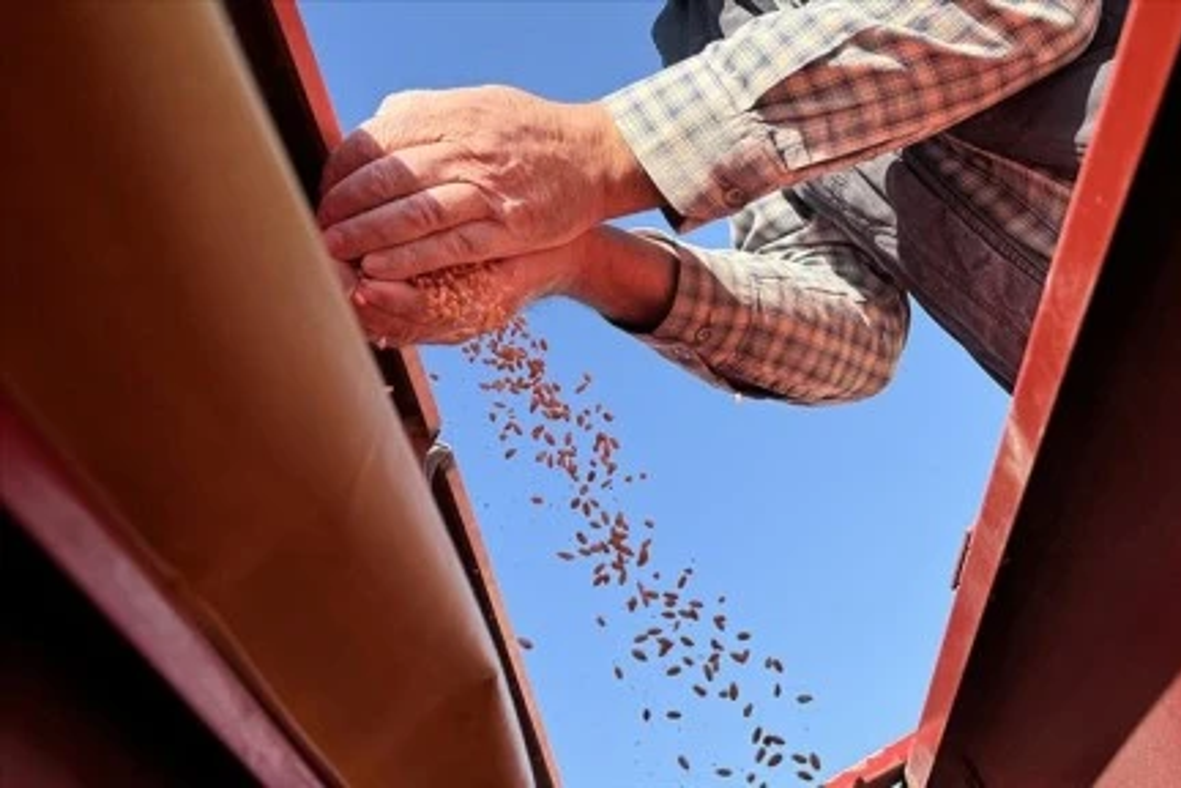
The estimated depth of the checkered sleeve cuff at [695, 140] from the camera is 41 in.
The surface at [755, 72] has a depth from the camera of 42 in.
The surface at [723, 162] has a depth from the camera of 41 in.
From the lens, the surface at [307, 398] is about 26 in away.
